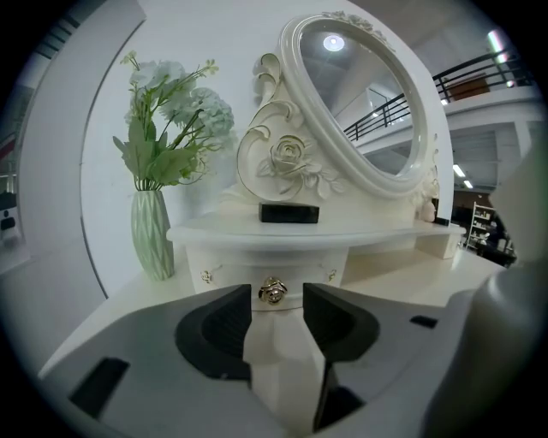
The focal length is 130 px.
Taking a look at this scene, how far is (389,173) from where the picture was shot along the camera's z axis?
0.23m

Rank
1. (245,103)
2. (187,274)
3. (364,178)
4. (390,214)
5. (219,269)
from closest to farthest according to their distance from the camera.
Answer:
(219,269)
(187,274)
(245,103)
(364,178)
(390,214)

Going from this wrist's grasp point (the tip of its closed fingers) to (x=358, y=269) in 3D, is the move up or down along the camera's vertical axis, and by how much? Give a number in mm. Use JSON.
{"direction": "down", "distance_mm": 39}

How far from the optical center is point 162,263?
0.14 m

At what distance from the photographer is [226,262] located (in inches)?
4.21

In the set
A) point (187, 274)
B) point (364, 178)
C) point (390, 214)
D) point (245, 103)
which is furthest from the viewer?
point (390, 214)

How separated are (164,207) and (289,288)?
18.9cm

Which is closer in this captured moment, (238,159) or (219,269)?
(219,269)

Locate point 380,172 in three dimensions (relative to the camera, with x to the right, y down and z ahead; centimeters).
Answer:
(22.6, -10.2, 22.5)

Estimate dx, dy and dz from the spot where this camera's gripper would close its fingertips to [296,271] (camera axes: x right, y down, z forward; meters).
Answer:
(0.012, -0.004, 0.006)

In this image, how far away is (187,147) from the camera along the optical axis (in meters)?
0.13

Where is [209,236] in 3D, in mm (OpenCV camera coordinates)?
(-49, 13, 89)

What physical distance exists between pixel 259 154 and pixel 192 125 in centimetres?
11.2

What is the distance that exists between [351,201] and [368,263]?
0.13m

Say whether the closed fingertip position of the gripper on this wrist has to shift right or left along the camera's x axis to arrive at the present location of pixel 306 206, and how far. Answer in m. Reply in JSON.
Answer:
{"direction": "right", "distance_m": 0.025}

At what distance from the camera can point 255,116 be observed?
187 millimetres

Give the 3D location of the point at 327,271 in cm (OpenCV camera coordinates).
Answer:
(5.4, 5.5, 12.5)

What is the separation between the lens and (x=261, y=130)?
19.2 centimetres

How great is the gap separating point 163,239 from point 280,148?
0.705 feet

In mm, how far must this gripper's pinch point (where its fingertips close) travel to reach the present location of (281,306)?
42

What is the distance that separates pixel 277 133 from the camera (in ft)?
0.66

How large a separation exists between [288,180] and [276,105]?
0.450ft

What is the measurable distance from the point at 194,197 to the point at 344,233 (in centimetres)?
26.3

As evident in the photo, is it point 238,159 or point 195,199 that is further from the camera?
point 195,199

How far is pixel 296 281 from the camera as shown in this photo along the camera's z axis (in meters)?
0.12

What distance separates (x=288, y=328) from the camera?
0.10 meters

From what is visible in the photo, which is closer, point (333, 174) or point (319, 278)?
point (319, 278)
